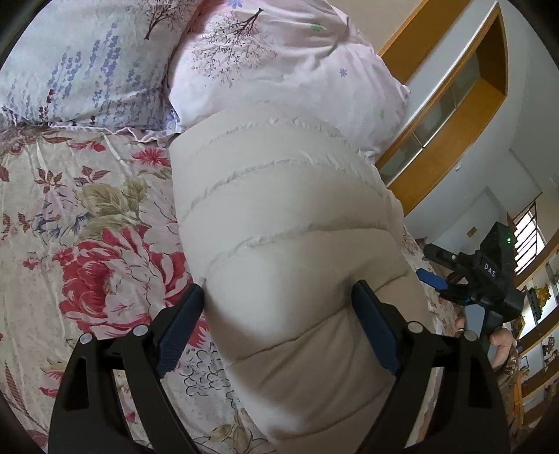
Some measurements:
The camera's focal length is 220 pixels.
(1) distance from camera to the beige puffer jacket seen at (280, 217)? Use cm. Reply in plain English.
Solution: The beige puffer jacket seen at (280, 217) has a depth from the camera of 10.7 cm.
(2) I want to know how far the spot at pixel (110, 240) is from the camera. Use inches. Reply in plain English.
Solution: The spot at pixel (110, 240) is at a depth of 5.3 in.
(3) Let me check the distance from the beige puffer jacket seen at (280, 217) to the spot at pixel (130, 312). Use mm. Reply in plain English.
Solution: Measured in 3D, the distance from the beige puffer jacket seen at (280, 217) to the spot at pixel (130, 312) is 122 mm.
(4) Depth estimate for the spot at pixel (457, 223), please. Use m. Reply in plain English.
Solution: The spot at pixel (457, 223) appears at a camera distance of 2.379 m.
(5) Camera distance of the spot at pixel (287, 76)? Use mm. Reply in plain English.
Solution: The spot at pixel (287, 76) sits 260 mm from the camera.
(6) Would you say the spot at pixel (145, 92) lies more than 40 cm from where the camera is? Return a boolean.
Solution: False
